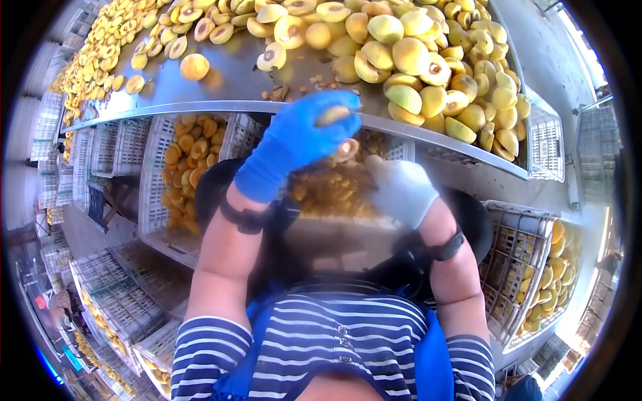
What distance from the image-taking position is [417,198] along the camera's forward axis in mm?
236

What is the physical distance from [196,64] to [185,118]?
15.14 inches

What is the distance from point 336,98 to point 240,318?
1.033 feet

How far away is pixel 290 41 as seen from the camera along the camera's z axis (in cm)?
32.5

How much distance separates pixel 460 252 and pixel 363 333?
174 millimetres

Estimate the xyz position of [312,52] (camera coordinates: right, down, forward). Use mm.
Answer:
(-6, -310, 357)

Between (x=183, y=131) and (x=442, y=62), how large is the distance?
80.6 centimetres

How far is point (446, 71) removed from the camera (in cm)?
25.7

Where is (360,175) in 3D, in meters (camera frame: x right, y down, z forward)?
(0.067, -0.035, 0.297)

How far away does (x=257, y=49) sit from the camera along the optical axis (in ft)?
1.21

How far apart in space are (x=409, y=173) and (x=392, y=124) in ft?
0.32

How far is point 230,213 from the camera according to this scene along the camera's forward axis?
25.0 centimetres

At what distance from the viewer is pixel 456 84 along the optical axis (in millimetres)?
287

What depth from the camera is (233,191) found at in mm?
244

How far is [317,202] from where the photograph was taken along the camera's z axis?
0.66m

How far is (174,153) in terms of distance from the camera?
2.058 feet

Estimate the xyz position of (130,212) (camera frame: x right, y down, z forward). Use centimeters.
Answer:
(-113.9, 8.5, 88.2)

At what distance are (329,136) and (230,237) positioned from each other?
0.18 m
